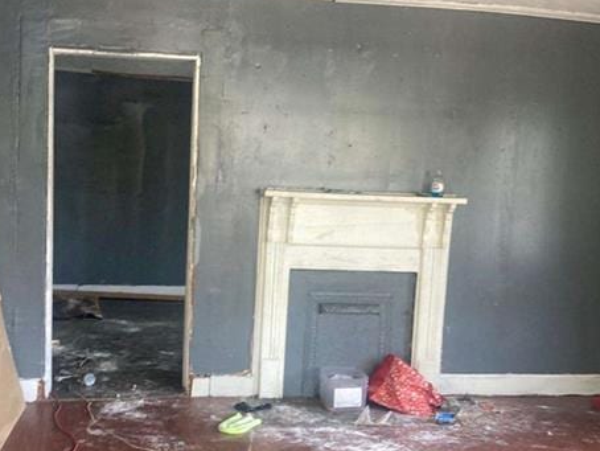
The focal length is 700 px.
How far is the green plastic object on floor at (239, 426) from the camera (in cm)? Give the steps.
Opposite edges: (222, 435), (258, 417)
True size ~ 21.4 cm
Size in the image = sqrt((258 - 222)**2 + (435 - 417)**2) = 40 px
Distance = focal length * true size / size in the image = 700 * 21.4 / 40 = 374.5 cm
